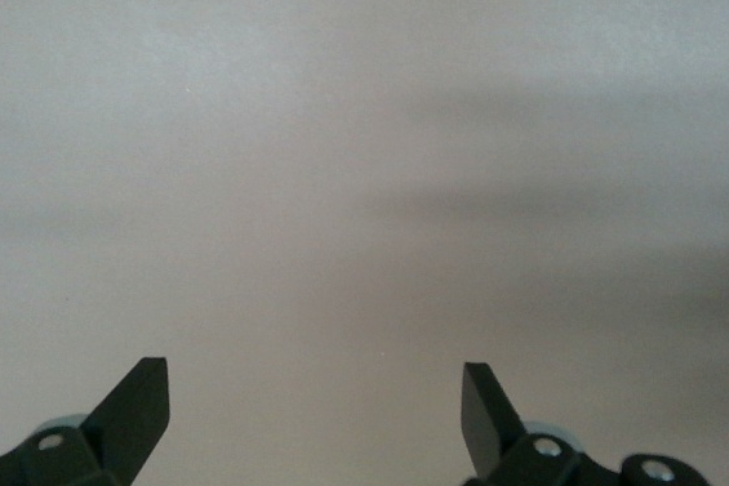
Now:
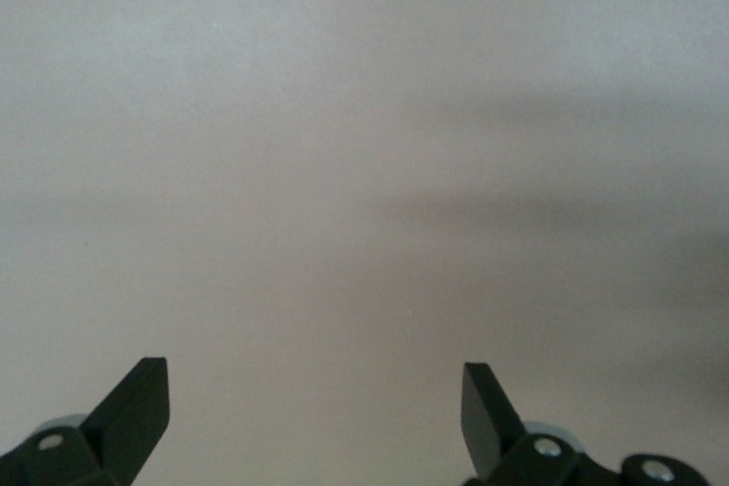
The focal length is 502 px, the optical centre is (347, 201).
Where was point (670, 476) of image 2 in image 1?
on the gripper
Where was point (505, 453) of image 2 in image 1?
on the gripper
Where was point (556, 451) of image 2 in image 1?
on the gripper
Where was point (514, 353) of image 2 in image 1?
hidden
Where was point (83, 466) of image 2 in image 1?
on the gripper
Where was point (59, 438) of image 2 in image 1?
on the gripper
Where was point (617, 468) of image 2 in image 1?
on the gripper
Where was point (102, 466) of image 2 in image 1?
on the gripper
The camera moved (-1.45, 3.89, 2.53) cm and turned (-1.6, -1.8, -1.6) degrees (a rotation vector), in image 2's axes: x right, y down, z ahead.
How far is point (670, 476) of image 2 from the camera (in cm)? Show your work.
In image 1: it moves with the camera, so can't triangulate
Estimated depth ≈ 9.4 cm
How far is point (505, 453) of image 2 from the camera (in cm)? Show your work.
In image 1: it moves with the camera, so can't triangulate
Estimated depth ≈ 11.2 cm
